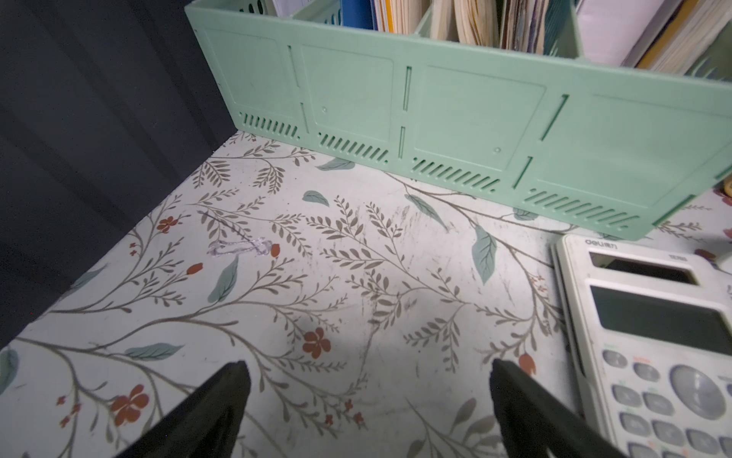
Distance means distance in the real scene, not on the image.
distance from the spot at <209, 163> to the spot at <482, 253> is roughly 22.4 cm
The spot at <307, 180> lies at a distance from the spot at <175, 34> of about 17.0 cm.
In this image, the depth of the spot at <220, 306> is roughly 14.8 cm.
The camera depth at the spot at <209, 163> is 21.8 cm.
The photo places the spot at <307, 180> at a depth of 20.4 cm.
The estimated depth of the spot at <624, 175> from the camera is 13.9 cm.
